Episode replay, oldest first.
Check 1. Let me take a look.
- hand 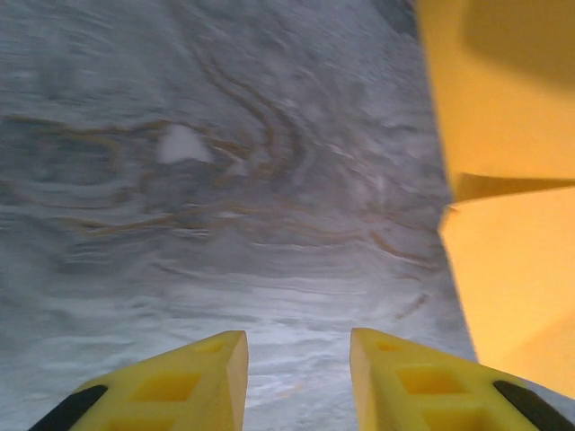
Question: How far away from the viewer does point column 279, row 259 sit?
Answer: Around 17.3 centimetres.

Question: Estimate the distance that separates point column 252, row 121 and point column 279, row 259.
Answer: Around 6.9 centimetres.

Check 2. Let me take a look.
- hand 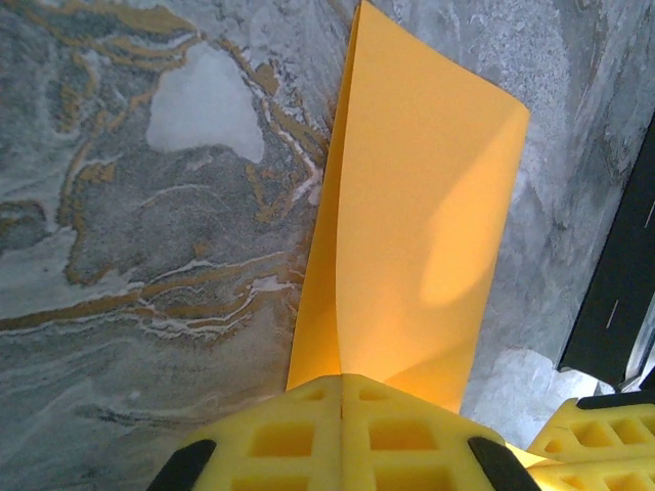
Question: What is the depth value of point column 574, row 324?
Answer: Around 31.9 centimetres.

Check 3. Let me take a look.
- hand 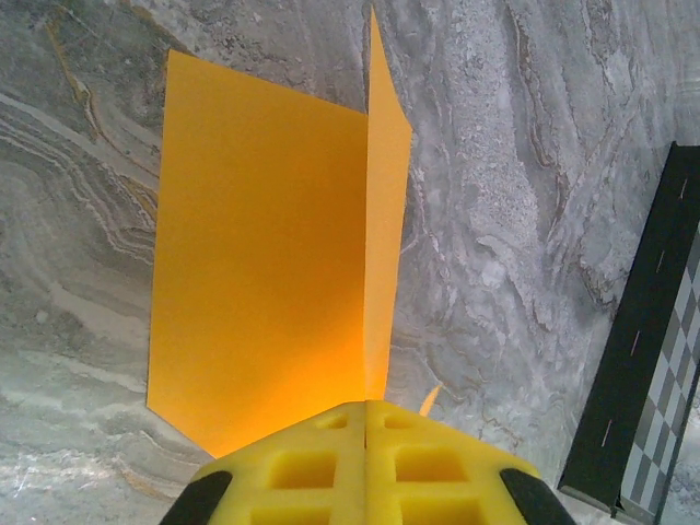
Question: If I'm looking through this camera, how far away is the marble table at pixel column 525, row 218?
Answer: Around 25.4 centimetres.

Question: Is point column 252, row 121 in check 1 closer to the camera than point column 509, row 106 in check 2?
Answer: Nope.

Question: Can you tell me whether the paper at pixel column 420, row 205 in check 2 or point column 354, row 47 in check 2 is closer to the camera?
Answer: Point column 354, row 47 in check 2.

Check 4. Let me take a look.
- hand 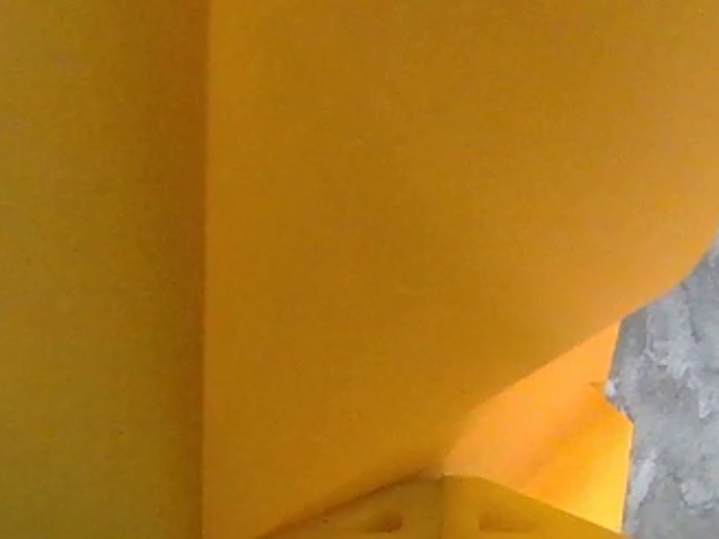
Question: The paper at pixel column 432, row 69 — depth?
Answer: Around 6.3 centimetres.

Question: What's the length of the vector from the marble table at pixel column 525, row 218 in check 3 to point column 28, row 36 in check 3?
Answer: Around 23.6 centimetres.

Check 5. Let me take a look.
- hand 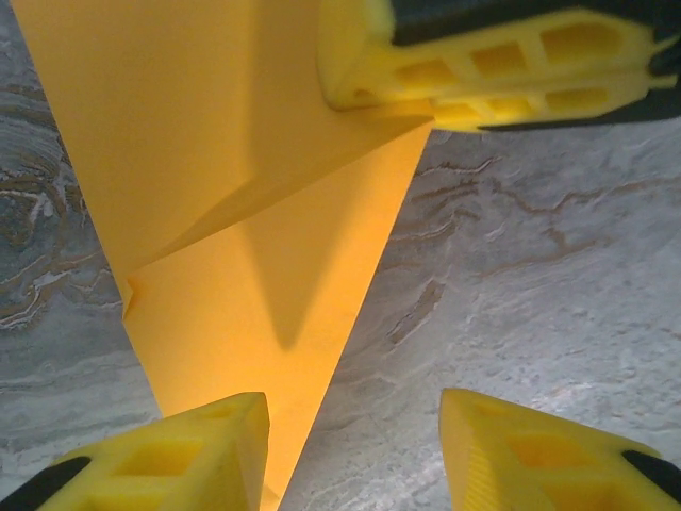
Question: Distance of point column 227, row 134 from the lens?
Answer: Around 11.2 centimetres.

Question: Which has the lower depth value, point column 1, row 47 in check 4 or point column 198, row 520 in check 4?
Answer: Point column 1, row 47 in check 4.

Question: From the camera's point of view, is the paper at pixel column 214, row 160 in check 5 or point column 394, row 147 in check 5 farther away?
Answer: The paper at pixel column 214, row 160 in check 5.

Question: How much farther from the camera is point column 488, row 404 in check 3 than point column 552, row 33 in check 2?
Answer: 10.6 centimetres.

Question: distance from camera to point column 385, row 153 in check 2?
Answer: Around 10.0 centimetres.

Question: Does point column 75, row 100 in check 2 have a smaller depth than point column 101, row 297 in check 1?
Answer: Yep.

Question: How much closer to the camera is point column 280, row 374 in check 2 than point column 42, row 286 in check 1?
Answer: 4.2 centimetres.

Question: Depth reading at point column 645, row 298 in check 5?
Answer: Around 13.7 centimetres.

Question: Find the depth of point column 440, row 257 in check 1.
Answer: Around 20.6 centimetres.

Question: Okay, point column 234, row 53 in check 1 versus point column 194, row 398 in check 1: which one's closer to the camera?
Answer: Point column 194, row 398 in check 1.

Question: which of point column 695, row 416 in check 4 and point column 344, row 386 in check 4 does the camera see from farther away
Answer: Point column 695, row 416 in check 4.

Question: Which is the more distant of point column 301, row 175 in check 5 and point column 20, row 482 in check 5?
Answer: Point column 20, row 482 in check 5.

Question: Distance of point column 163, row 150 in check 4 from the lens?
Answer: Around 6.2 centimetres.

